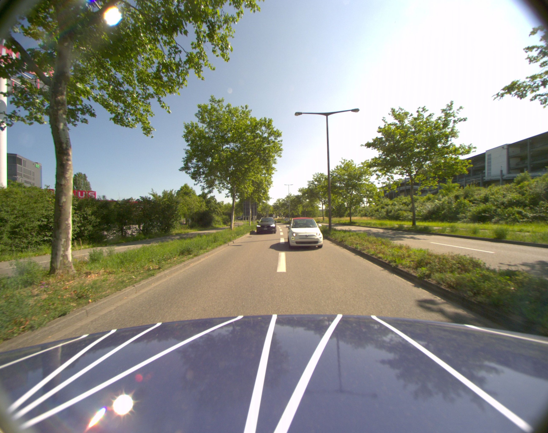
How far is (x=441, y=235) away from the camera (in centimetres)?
1334

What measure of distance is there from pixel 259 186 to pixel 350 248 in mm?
22993

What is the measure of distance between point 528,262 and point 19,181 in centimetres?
4521

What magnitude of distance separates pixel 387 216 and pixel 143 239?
48532mm

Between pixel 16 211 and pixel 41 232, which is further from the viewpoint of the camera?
pixel 41 232

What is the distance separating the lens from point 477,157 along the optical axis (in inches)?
2608

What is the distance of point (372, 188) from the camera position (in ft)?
104

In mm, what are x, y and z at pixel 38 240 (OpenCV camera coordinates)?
(-11758, 1070, 9554)

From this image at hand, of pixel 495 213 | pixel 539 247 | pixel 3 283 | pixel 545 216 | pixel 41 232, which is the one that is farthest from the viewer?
pixel 495 213

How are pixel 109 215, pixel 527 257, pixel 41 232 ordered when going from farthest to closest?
1. pixel 109 215
2. pixel 41 232
3. pixel 527 257

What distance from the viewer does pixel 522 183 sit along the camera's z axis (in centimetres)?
2485

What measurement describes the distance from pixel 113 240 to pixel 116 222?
1.33 meters

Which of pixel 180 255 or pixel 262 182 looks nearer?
pixel 180 255

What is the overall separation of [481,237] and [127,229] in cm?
2360

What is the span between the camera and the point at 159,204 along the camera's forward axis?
19.0 metres

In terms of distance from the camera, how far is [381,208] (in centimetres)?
5402

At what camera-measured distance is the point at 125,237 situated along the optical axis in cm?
1552

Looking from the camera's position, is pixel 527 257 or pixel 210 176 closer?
pixel 527 257

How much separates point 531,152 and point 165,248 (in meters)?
86.0

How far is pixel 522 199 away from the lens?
2124 cm

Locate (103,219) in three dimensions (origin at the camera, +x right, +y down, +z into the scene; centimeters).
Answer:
(-1147, 9, 1284)

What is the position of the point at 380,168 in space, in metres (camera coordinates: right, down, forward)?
(12.43, -5.88, 22.76)

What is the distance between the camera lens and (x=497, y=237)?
33.1 ft
